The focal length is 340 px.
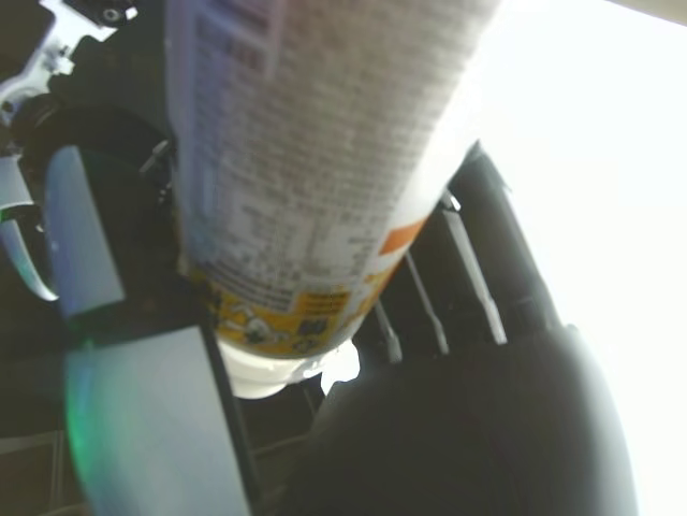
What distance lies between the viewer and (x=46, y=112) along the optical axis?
0.182 metres

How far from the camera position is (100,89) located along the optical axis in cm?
18.8

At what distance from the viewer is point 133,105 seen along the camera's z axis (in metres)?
0.193

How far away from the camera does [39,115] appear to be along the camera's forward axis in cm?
18.1

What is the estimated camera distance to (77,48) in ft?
0.600

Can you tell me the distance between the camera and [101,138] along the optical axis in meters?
0.191

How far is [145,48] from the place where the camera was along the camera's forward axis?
189 millimetres

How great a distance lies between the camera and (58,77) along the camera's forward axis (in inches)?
7.19

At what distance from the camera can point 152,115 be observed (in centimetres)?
19.5
